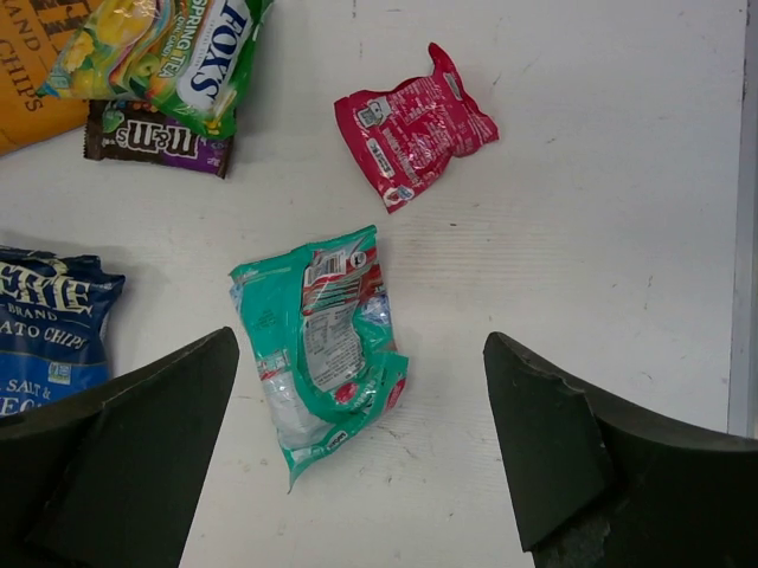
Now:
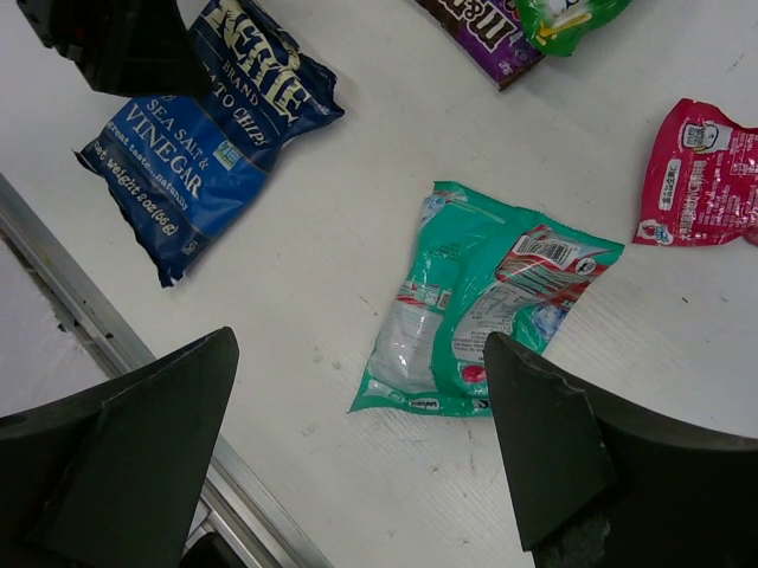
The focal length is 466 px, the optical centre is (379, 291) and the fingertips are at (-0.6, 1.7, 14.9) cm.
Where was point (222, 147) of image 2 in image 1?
[51, 370]
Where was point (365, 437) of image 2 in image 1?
[324, 497]
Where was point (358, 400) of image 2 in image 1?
[292, 475]
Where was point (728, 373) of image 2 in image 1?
[517, 251]
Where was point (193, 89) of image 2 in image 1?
out of view
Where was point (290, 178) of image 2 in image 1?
[125, 351]
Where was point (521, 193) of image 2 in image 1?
[293, 236]
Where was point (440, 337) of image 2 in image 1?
[299, 387]
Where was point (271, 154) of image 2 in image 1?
[95, 346]
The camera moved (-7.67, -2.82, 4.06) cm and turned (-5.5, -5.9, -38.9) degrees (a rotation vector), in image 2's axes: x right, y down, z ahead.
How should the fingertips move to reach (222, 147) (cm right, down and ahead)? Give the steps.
In image 1: (51, 370)
Lens distortion: small
Without the rotation = (51, 370) rotated by (5.5, 5.9, 38.9) degrees = (148, 129)
Shift in x = 148 - 222 = -74 px
Pixels from centre = 148 - 379 = -231 px
Depth = (focal length * move right - pixels from centre * move ahead) / shift = (466 * (-7.67) - (-231) * 4.06) / (-74) = (-3574.22 - (-937.86)) / (-74) = -2636.36 / (-74) = 35.6 cm
Right of the camera: about -12.1 cm
Down from the camera: about -11.1 cm
Offset = (right, down, depth) - fingertips = (-12.1, -11.1, 35.6) - (-0.6, 1.7, 14.9) = (-11.5, -12.8, 20.7) cm
Between the fingers? no
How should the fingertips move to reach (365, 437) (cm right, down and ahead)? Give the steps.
In image 1: (324, 497)
Lens distortion: small
Without the rotation = (324, 497) rotated by (5.5, 5.9, 38.9) degrees = (273, 385)
Shift in x = 273 - 365 = -92 px
Pixels from centre = 273 - 379 = -106 px
Depth = (focal length * move right - pixels from centre * move ahead) / shift = (466 * (-7.67) - (-106) * 4.06) / (-92) = (-3574.22 - (-430.36)) / (-92) = -3143.86 / (-92) = 34.2 cm
Right of the camera = (x - centre x) * depth / focal length = (365 - 379) * 34.2 / 466 = -1.0 cm
Down from the camera = (y - centre y) * depth / focal length = (437 - 291) * 34.2 / 466 = 10.7 cm
Offset = (right, down, depth) - fingertips = (-1.0, 10.7, 34.2) - (-0.6, 1.7, 14.9) = (-0.4, 9.0, 19.3) cm
Between the fingers? no
